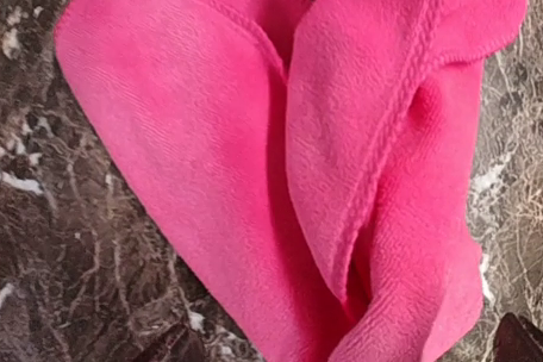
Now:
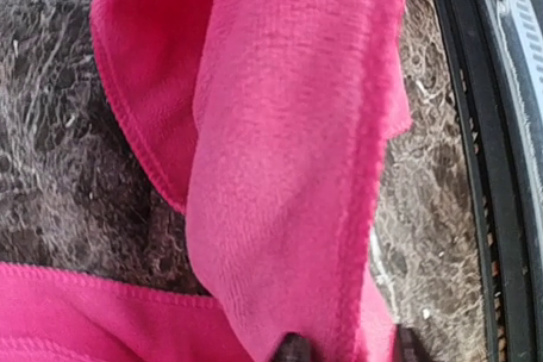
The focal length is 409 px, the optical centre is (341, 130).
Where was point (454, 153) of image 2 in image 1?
out of view
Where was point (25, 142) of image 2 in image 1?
out of view
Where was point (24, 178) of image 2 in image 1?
out of view
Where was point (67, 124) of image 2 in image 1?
out of view
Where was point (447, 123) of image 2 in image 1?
out of view
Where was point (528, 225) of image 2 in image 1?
out of view
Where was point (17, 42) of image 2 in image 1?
out of view
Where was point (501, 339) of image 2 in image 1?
out of view
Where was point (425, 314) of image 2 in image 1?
out of view
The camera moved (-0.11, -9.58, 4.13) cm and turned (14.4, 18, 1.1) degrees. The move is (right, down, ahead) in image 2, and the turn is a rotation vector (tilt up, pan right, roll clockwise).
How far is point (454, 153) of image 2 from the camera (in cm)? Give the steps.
Match in image 1: out of view, so can't triangulate
Estimated depth ≈ 24.0 cm
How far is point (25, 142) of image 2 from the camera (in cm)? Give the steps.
Match in image 1: out of view, so can't triangulate
Estimated depth ≈ 13.9 cm
